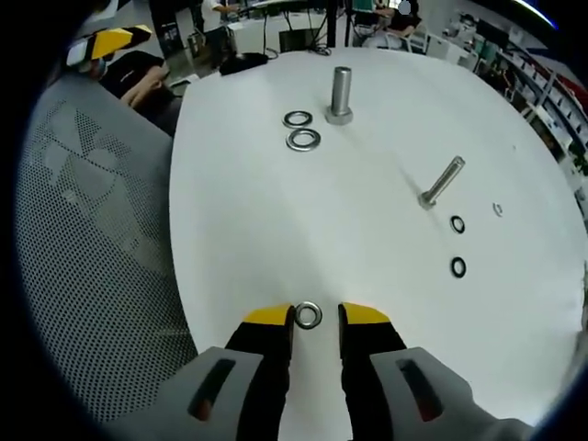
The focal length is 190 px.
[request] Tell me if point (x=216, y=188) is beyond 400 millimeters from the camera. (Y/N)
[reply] N
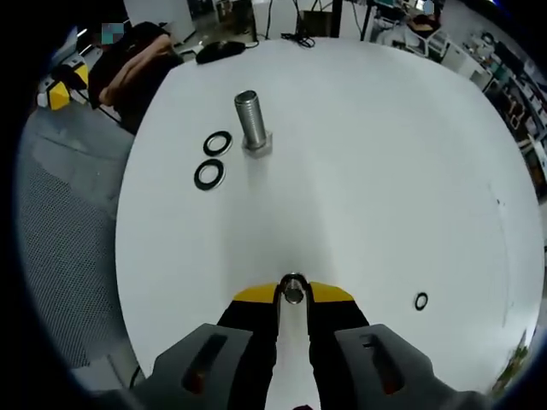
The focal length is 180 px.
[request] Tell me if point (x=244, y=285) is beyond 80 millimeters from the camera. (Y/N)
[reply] Y
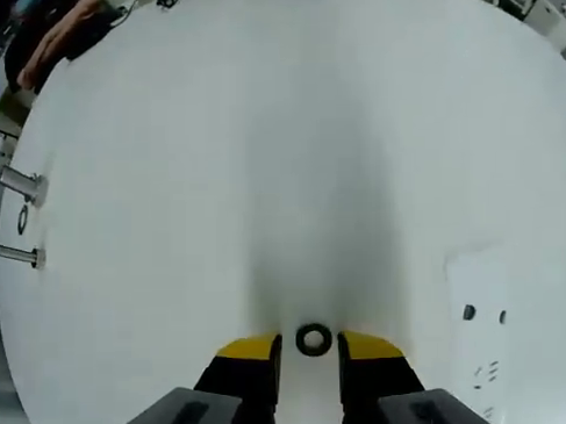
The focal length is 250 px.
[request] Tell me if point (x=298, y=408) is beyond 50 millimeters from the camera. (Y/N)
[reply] Y
